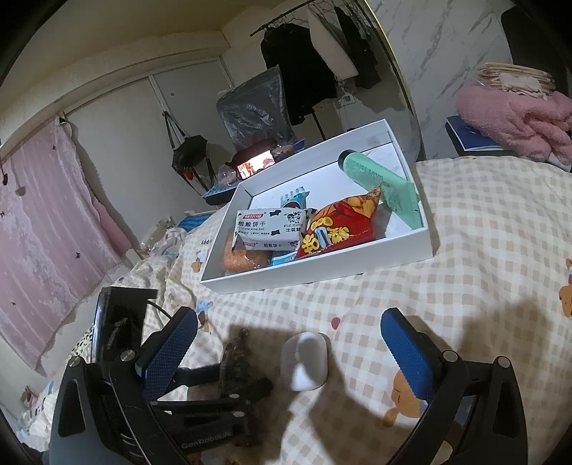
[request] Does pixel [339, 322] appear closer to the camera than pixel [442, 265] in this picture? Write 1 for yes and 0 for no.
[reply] 0
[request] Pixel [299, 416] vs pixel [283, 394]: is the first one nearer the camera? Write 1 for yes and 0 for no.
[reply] 1
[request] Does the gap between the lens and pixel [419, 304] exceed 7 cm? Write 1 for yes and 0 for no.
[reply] 1
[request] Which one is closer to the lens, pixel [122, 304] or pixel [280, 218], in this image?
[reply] Pixel [122, 304]
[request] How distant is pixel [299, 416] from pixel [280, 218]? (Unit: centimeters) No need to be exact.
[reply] ~19 cm
